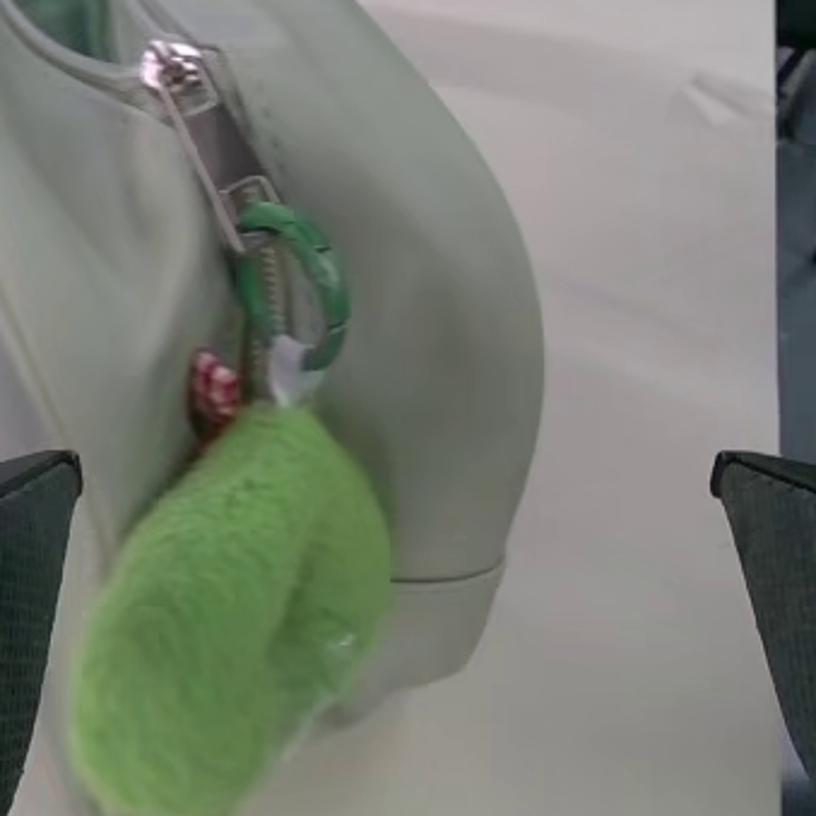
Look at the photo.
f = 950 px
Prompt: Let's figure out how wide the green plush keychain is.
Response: In reality, the green plush keychain is 0.057m wide.

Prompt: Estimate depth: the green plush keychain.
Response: The distance between the lens and the green plush keychain is 0.120m.

